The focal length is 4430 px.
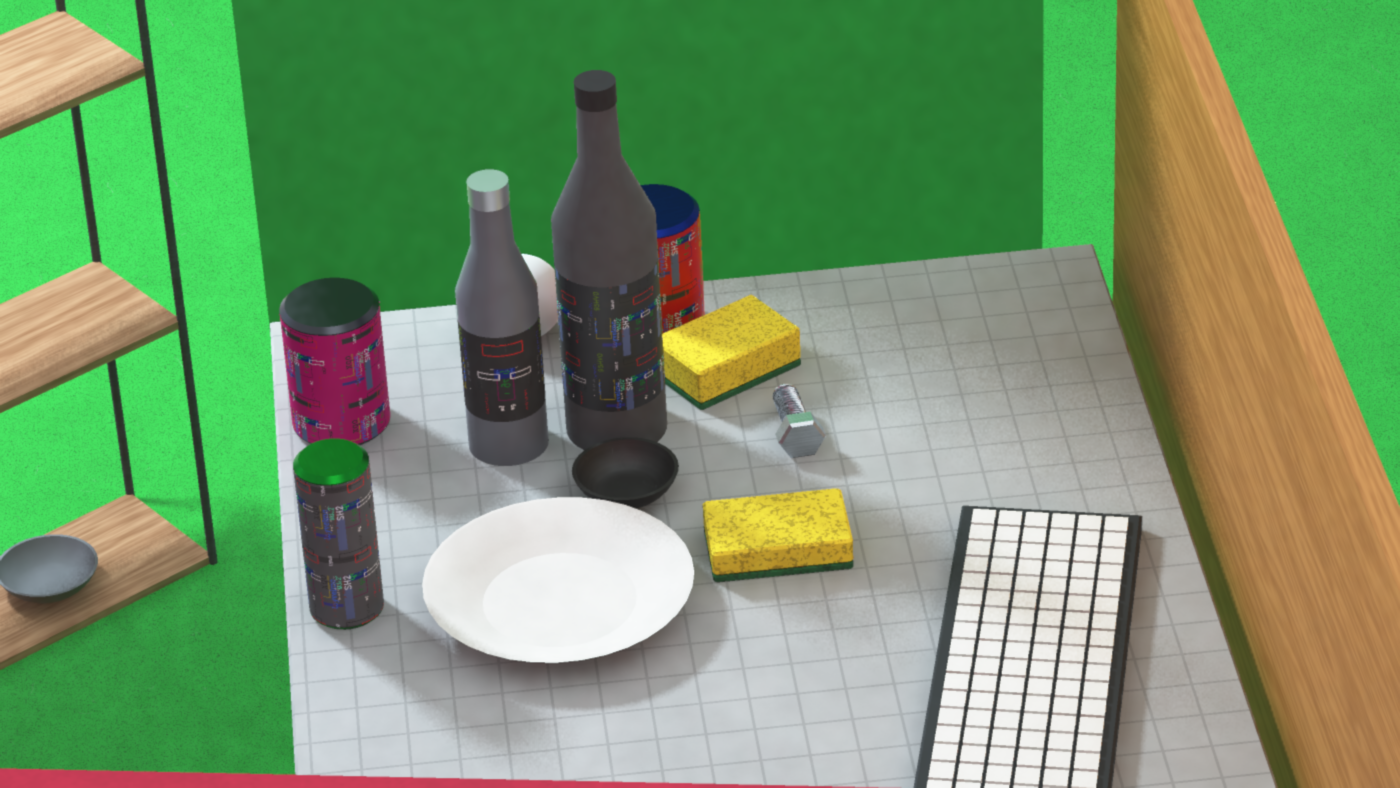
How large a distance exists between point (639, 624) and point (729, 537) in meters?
0.102

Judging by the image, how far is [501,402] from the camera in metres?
3.252

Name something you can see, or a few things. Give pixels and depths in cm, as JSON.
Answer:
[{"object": "sponge", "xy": [777, 535], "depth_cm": 315.7}, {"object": "bolt", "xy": [796, 424], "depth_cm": 326.1}]

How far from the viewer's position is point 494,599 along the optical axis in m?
3.146

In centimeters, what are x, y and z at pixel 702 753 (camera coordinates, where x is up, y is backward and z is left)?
(-24.3, -300.3, -0.2)

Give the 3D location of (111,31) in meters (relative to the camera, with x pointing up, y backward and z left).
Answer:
(0.455, -5.566, 0.739)

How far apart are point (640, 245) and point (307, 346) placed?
26.3 centimetres

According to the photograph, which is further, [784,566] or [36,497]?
[36,497]

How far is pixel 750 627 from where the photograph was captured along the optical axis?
3114mm

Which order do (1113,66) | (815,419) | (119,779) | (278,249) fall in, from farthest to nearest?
(1113,66) → (278,249) → (815,419) → (119,779)

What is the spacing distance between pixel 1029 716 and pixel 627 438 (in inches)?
16.95

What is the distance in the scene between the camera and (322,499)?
3062 mm

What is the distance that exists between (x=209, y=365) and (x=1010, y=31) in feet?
4.915

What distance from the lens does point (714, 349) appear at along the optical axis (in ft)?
10.950

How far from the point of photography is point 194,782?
43.7 cm

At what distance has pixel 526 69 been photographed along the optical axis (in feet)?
12.081

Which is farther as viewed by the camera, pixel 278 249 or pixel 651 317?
pixel 278 249

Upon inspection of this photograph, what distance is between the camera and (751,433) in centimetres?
330.7
